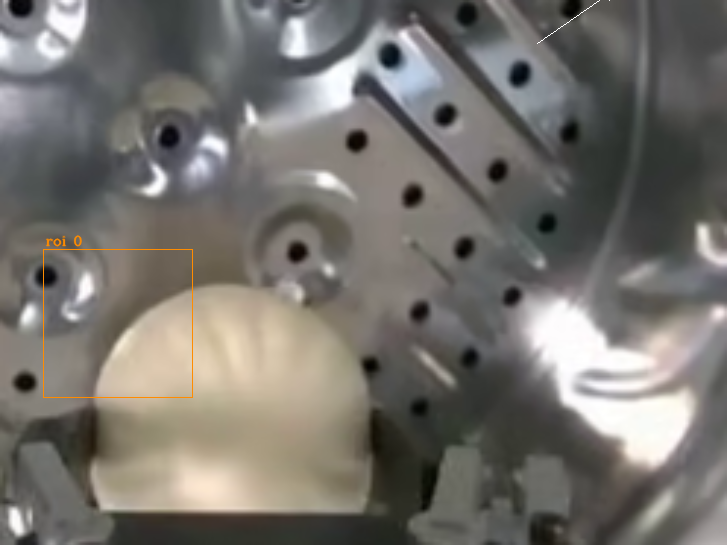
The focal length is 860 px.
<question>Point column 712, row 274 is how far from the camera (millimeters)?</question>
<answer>about 247 mm</answer>
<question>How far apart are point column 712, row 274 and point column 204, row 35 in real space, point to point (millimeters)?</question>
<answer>about 147 mm</answer>
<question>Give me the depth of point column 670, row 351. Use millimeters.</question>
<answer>about 252 mm</answer>
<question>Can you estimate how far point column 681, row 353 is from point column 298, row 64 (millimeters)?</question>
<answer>about 127 mm</answer>
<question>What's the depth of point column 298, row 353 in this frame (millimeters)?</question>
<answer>about 236 mm</answer>
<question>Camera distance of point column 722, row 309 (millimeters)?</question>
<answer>about 242 mm</answer>
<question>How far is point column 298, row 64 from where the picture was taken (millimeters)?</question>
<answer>about 229 mm</answer>
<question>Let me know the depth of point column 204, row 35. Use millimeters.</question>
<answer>about 217 mm</answer>
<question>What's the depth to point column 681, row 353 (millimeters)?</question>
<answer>about 248 mm</answer>
